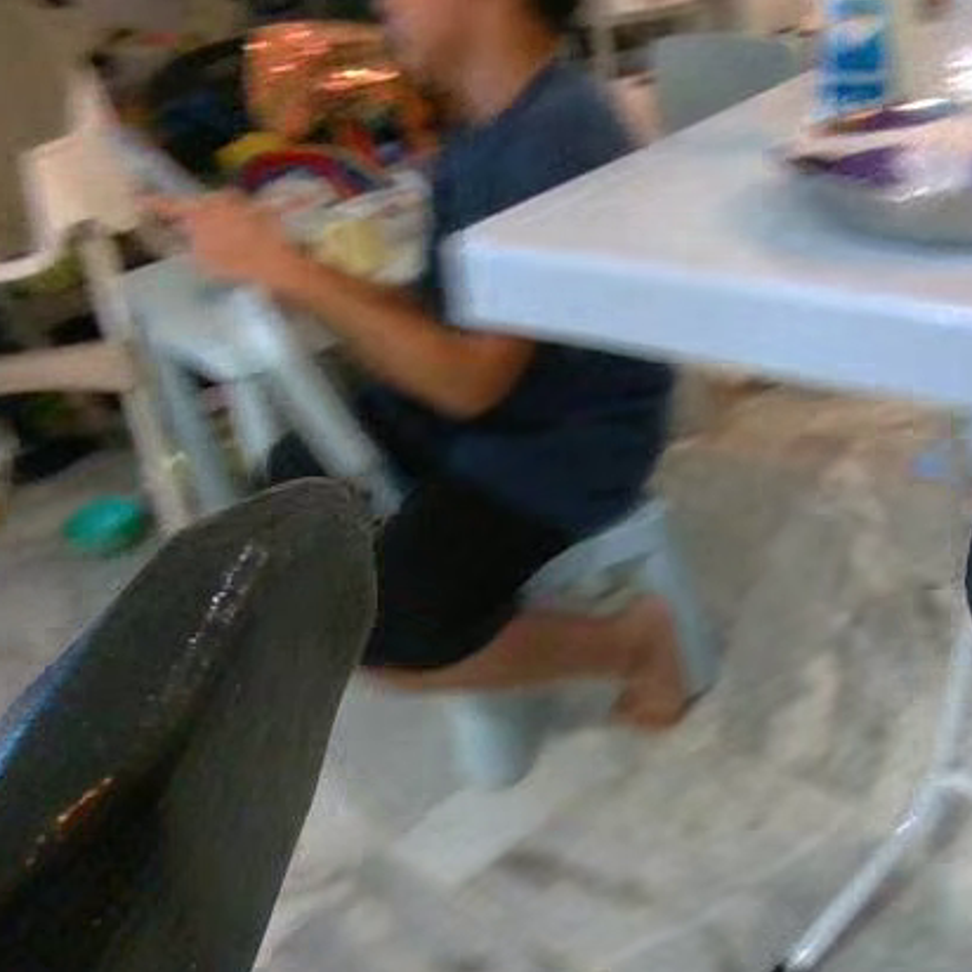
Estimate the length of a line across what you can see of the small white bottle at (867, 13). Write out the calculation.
Physical size: about 6.0 cm
Opposite edges: (821, 12), (924, 15)
Size in the image = sqrt((924 - 821)^2 + (15 - 12)^2) = 103 px
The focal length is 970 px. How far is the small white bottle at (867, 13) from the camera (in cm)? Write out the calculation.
Distance = focal length * physical size / size in the image = 970 * 6.0 / 103 = 56.5 cm
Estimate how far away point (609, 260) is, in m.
0.475
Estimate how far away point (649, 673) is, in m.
1.152
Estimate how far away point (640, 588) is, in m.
1.123
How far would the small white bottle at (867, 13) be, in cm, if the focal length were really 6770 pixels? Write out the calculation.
Distance = focal length * physical size / size in the image = 6770 * 6.0 / 103 = 394.4 cm
